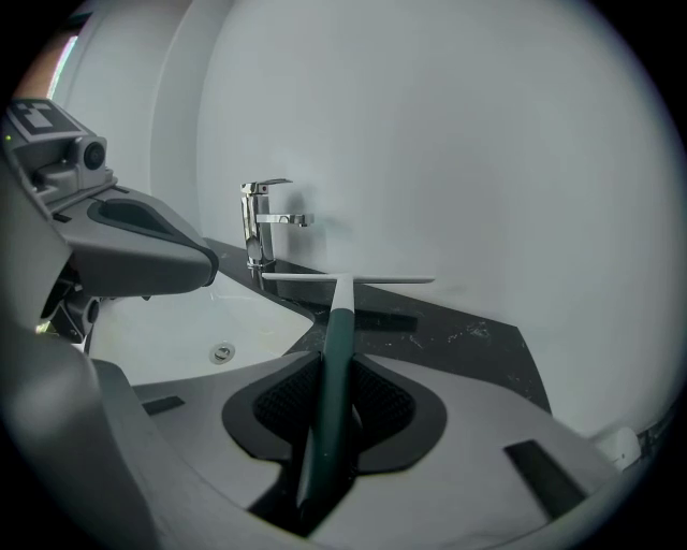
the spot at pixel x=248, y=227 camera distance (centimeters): 28.4
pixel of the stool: No stool in this image
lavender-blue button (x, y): Not found
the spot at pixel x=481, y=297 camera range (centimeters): 21.2
